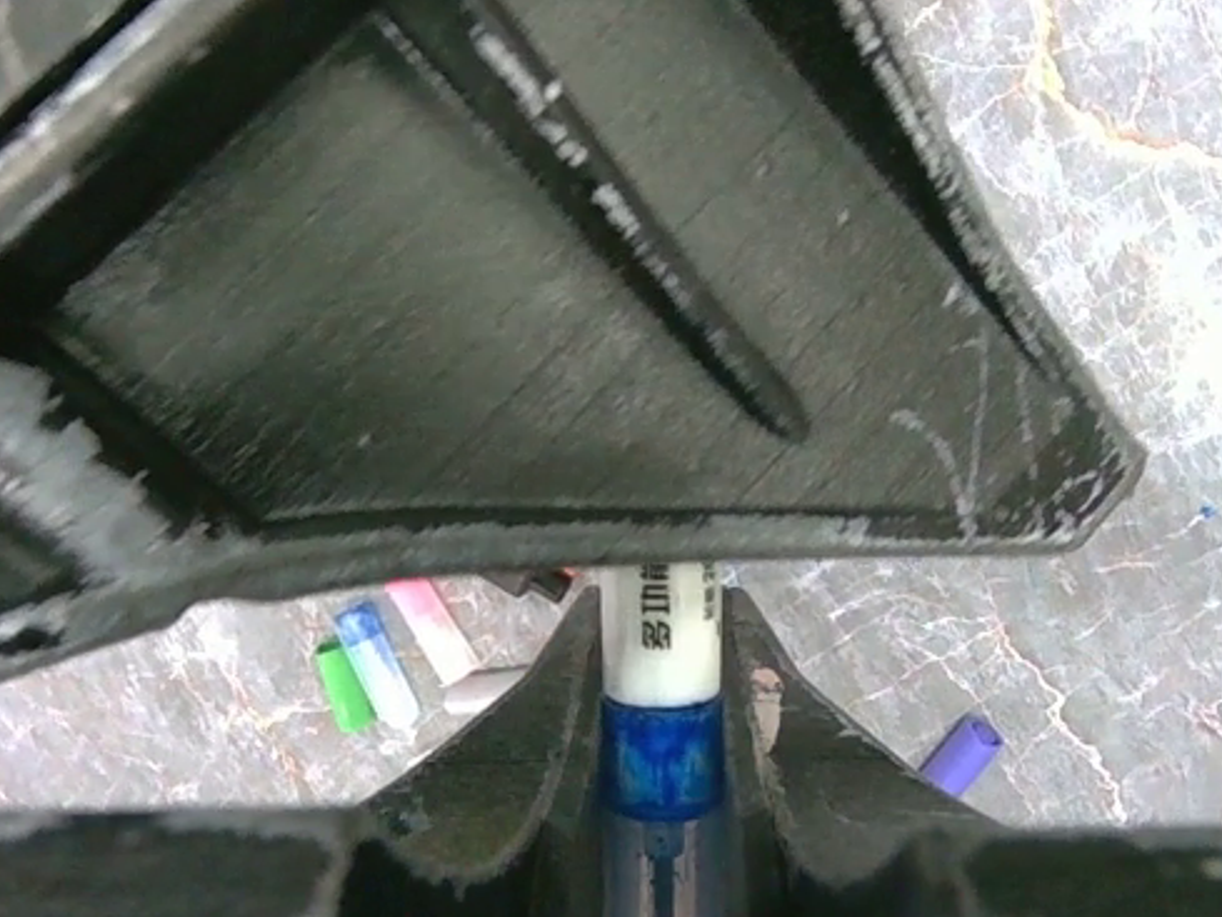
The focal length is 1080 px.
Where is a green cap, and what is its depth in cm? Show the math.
Pixel: (336, 673)
Opposite edges: (321, 643), (361, 729)
Size in pixels = sqrt((361 - 321)^2 + (729 - 643)^2) = 95 px
Physical size ≈ 3.3 cm
Distance = focal length * physical size / size in pixels = 1080 * 3.3 / 95 = 37.5 cm
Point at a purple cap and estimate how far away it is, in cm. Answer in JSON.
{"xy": [970, 745], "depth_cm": 30.0}
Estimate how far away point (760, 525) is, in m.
0.09
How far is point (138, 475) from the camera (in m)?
0.07
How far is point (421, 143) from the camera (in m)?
0.08
